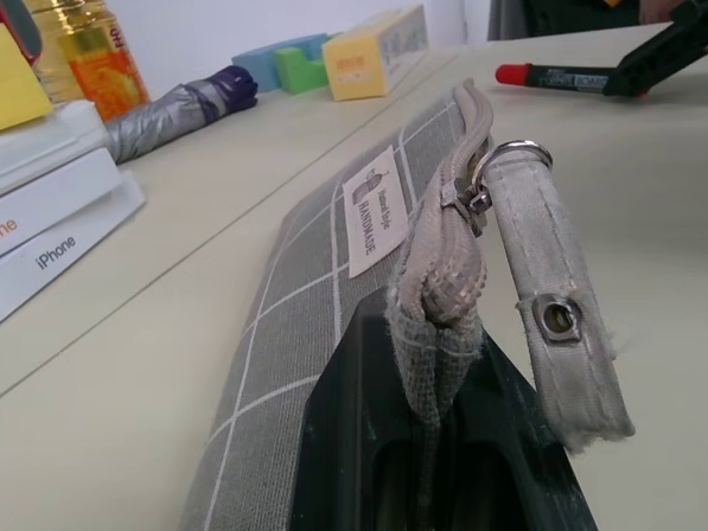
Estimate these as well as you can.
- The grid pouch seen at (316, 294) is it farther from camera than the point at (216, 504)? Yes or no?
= Yes
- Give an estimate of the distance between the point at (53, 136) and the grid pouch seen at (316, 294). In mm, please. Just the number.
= 230
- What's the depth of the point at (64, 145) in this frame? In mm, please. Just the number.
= 287
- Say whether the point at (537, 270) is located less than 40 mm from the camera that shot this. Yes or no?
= No
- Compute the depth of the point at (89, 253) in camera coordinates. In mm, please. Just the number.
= 307
